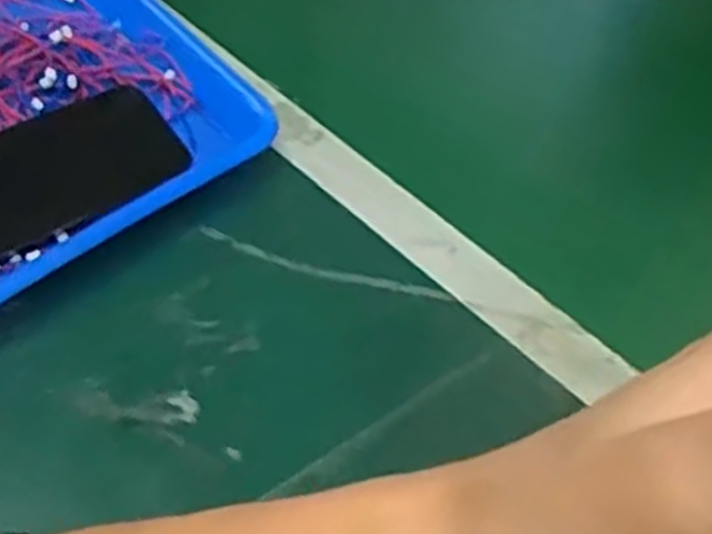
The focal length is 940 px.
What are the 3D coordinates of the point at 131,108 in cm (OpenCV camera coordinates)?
(-13.4, -9.4, 54.5)

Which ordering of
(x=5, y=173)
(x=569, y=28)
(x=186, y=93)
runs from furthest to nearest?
(x=569, y=28) → (x=186, y=93) → (x=5, y=173)

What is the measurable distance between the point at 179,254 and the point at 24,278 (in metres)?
0.085

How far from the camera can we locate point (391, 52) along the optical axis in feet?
3.361

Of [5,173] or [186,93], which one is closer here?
[5,173]

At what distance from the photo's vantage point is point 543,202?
3.594 feet

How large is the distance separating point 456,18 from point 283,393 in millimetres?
670

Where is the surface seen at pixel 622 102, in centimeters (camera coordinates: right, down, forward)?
(27.2, -17.1, 105.1)

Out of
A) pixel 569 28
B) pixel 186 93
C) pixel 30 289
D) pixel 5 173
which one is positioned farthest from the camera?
pixel 569 28

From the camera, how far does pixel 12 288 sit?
442mm

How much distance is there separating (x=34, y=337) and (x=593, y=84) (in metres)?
0.770

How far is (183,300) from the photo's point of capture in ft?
1.551

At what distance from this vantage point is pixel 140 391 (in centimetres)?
43.9

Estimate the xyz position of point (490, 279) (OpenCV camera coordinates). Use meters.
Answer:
(0.069, 0.007, 0.525)

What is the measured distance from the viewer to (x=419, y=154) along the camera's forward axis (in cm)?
107.7

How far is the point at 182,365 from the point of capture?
45.1 cm

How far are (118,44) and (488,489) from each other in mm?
447

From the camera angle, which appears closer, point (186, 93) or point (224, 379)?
point (224, 379)

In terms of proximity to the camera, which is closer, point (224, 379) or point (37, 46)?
point (224, 379)

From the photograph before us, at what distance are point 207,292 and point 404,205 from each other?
138 millimetres

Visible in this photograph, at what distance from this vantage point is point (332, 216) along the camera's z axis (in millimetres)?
537

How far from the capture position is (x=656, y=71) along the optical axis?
103.5cm

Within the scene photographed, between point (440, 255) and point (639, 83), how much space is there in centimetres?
59.5
